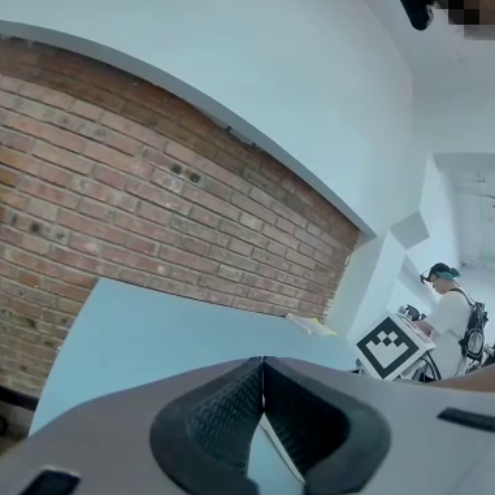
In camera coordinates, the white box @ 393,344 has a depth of 181 millimetres.
